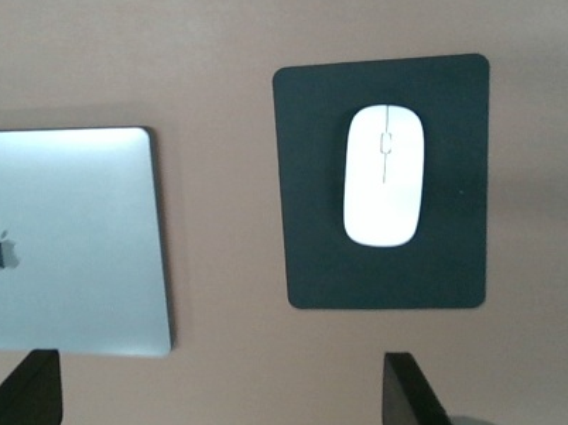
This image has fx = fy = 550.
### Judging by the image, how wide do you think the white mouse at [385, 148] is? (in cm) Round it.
approx. 6 centimeters

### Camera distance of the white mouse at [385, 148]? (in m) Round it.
approx. 0.41 meters

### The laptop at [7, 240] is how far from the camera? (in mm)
approx. 495 millimeters

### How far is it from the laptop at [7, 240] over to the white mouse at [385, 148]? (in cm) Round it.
approx. 34 centimeters

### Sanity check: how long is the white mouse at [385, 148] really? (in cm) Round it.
approx. 11 centimeters

